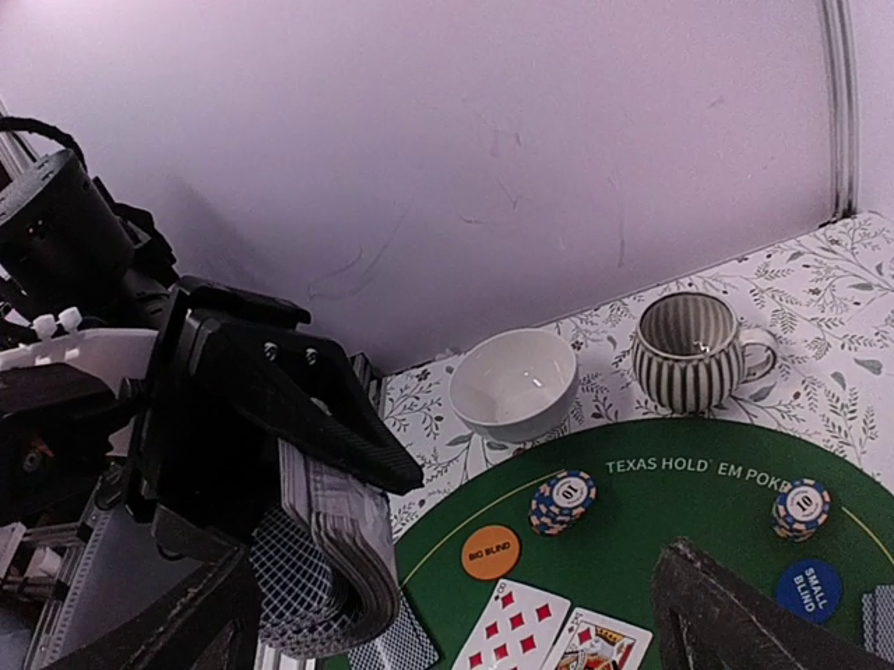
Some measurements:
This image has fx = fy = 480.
If you trim the photo inward from its right edge, which gets cut off first, the striped cup or the orange disc located at column 492, row 550?
A. the orange disc
B. the striped cup
B
Should a person facing the camera turn right to look at the striped cup?
A. yes
B. no
B
If the wrist camera were aimed at the blue disc located at column 808, row 589, which way should it pan to aim at the orange disc located at column 492, row 550, left or right?
A. right
B. left
B
